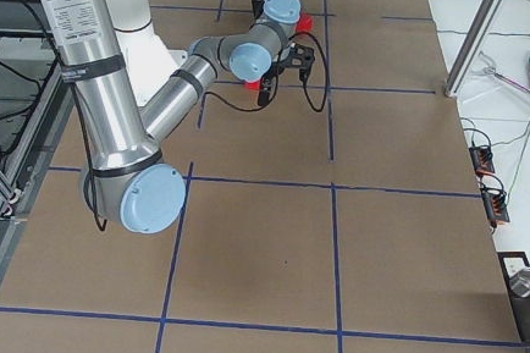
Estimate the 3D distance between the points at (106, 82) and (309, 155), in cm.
75.6
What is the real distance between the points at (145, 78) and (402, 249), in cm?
84.4
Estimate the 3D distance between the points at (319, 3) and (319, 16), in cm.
8.6
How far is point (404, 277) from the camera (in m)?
1.09
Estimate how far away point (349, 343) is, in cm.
99.4
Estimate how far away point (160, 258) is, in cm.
111.7
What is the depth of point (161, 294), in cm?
105.7
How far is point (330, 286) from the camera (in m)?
1.07
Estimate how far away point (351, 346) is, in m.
0.99
